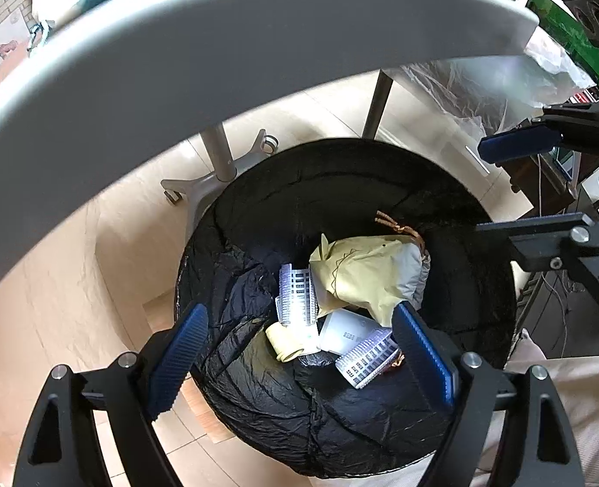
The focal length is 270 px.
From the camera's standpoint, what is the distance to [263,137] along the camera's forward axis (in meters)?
0.932

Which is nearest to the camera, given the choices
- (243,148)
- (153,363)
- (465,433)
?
(465,433)

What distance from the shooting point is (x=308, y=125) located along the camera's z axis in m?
1.021

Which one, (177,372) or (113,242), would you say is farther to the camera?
(113,242)

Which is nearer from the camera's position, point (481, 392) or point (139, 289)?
point (481, 392)

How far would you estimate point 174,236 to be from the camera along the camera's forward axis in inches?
31.26

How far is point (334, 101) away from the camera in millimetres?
1084

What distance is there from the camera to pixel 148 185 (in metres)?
0.860

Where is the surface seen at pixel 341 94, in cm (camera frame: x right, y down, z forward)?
(20.0, -70.0, 110.6)

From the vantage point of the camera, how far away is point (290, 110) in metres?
1.050

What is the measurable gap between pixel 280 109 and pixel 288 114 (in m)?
0.052

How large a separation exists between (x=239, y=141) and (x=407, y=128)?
709mm

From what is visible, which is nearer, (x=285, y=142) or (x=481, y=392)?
(x=481, y=392)

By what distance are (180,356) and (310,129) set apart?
1.060 m

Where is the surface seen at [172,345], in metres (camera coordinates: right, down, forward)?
(-0.044, 0.035, 0.080)

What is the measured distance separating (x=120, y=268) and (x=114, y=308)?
0.138 meters

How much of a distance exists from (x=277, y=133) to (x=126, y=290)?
0.805 m

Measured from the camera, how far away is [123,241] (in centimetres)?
77.8

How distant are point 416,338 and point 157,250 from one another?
852 millimetres

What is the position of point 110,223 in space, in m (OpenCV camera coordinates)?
(-0.692, -0.070, 0.800)

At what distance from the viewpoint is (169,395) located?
0.068m

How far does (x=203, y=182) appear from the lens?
0.716 metres

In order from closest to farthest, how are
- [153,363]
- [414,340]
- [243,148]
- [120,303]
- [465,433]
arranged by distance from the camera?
[465,433]
[153,363]
[414,340]
[120,303]
[243,148]
